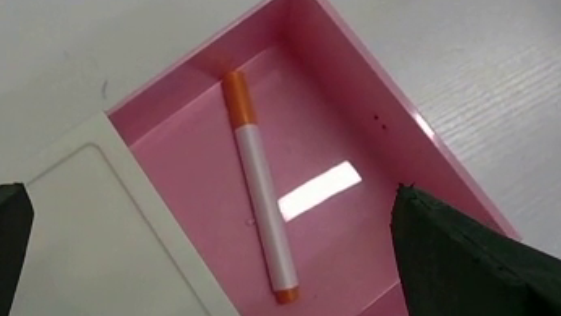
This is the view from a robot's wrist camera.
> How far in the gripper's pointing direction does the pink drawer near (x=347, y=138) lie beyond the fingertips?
The axial distance from the jaws to the pink drawer is 12.8 centimetres.
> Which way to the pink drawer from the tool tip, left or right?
Relative to the end effector, the pink drawer falls on the right.
